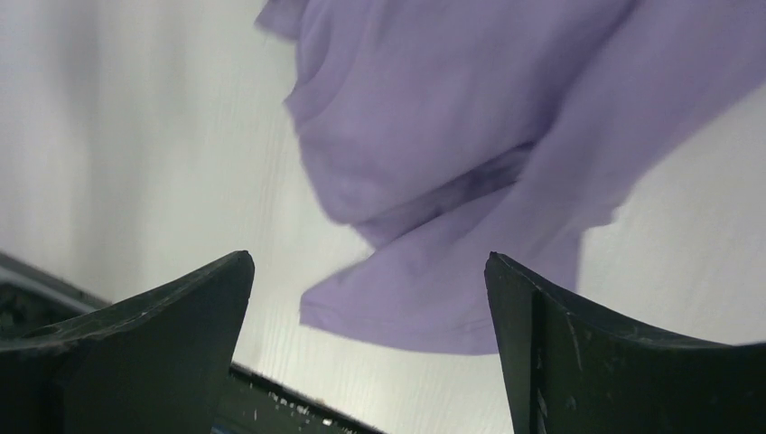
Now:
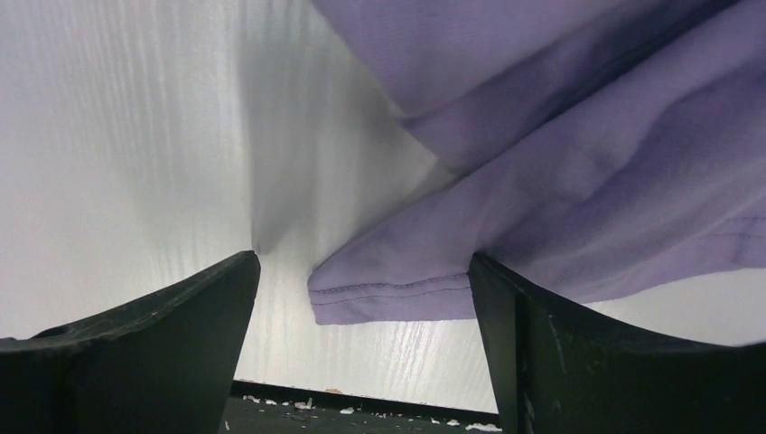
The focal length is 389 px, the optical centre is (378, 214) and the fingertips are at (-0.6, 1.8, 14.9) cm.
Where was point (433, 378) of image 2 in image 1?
[379, 407]
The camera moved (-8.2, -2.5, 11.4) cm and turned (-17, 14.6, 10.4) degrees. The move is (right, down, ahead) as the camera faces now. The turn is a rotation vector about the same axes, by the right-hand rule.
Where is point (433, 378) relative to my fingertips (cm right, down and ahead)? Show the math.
In image 1: (379, 407)
Lens distortion: small
With the camera's turn undone = (379, 407) rotated by (17, -14.6, -10.4) degrees = (305, 287)
Shift in x = 305 - 433 = -128 px
Pixels from centre = 305 - 378 = -73 px
Depth = (focal length * move right - pixels from centre * move ahead) / shift = (389 * (-8.2) - (-73) * 11.4) / (-128) = (-3189.8 - (-832.2)) / (-128) = -2357.6 / (-128) = 18.4 cm
Right of the camera = (x - centre x) * depth / focal length = (433 - 378) * 18.4 / 389 = 2.6 cm
Down from the camera = (y - centre y) * depth / focal length = (378 - 214) * 18.4 / 389 = 7.8 cm
From the fingertips = (right, down, depth) - fingertips = (2.6, 7.8, 18.4) - (-0.6, 1.8, 14.9) = (3.2, 6.0, 3.5) cm
Between the fingers? no
